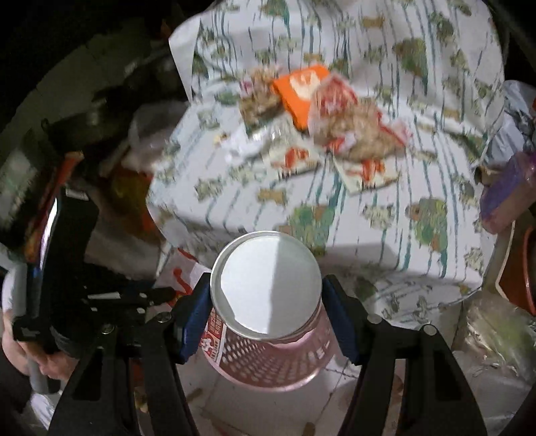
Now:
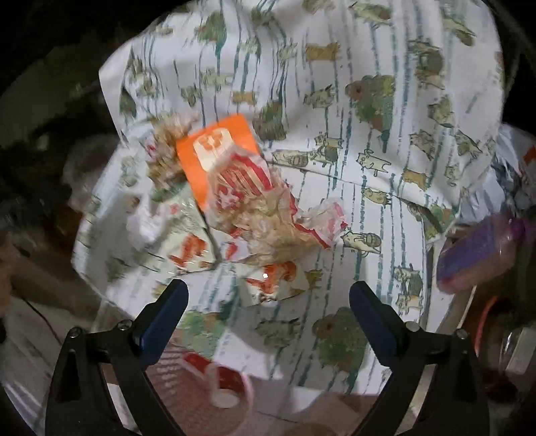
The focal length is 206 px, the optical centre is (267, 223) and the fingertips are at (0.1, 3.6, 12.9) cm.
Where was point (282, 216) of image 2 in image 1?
[372, 119]
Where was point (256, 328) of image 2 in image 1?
[361, 213]
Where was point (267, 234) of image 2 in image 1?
[365, 129]
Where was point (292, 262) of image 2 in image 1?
[381, 160]
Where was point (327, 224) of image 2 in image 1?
[401, 132]
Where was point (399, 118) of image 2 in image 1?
[432, 68]
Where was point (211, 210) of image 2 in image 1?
[314, 121]
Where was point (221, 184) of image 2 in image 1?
[326, 97]
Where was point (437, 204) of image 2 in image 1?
[470, 133]
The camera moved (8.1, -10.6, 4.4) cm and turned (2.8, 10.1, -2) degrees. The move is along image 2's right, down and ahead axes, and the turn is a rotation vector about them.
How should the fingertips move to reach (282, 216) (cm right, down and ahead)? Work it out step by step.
Match in image 1: (372, 119)
Lens distortion: too large to triangulate
Depth by eye ≈ 18.1 cm
Right of the camera = (x − centre x) × depth / focal length = (282 − 267) × 18.1 / 206 = 1.3 cm
Down from the camera = (y − centre y) × depth / focal length = (216 − 223) × 18.1 / 206 = -0.6 cm
Offset = (right, down, depth) − fingertips = (1.3, -0.6, 18.1) − (0.1, 3.6, 12.9) = (1.2, -4.2, 5.2) cm
Between the fingers? no
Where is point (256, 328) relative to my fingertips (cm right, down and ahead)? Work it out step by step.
Match in image 1: (361, 213)
Lens distortion: too large to triangulate
Depth by eye ≈ 19.3 cm
Right of the camera ≈ -1.1 cm
Down from the camera ≈ 10.8 cm
Offset = (right, down, depth) − fingertips = (-1.1, 10.8, 19.3) − (0.1, 3.6, 12.9) = (-1.2, 7.2, 6.4) cm
Between the fingers? no
